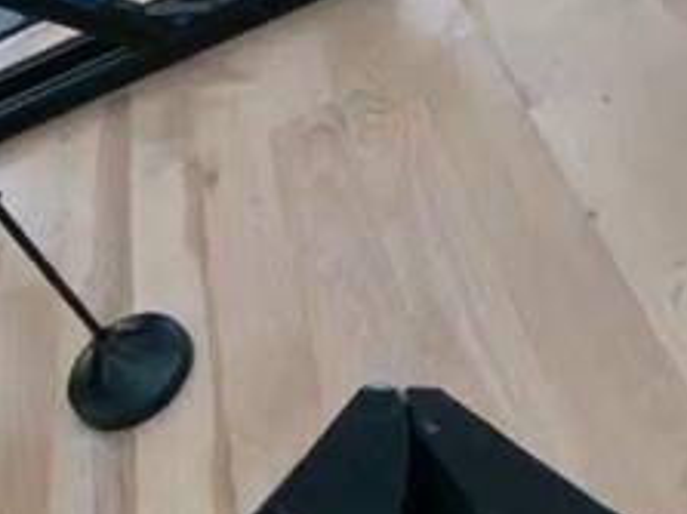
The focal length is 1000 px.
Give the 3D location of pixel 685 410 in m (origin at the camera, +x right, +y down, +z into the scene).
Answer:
(0.128, 0.058, 0.378)

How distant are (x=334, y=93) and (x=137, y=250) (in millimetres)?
155

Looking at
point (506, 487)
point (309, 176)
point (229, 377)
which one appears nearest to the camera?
point (506, 487)

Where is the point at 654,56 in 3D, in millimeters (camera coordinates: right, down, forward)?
(162, -105, 527)

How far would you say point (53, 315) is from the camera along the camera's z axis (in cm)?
56.4

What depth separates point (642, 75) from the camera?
0.52 meters

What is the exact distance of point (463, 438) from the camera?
90 mm

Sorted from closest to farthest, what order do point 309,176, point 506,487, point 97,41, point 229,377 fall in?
1. point 506,487
2. point 229,377
3. point 309,176
4. point 97,41

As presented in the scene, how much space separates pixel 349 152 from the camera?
1.862 ft

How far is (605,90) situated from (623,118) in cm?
2.8

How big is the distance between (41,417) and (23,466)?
3.0 centimetres

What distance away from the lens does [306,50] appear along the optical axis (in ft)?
2.18

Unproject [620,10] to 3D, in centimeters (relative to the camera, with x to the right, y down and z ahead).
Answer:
(15.5, -13.9, 56.6)

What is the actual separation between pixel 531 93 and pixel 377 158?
90mm

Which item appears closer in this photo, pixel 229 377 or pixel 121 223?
pixel 229 377

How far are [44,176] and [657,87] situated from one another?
402 millimetres

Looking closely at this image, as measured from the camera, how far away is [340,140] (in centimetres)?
58.1

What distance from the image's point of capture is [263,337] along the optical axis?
0.49 m

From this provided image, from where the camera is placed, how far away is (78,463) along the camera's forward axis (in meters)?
0.47

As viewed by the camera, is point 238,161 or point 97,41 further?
point 97,41

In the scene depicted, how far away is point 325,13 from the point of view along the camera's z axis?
27.11 inches

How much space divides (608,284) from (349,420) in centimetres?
35.8
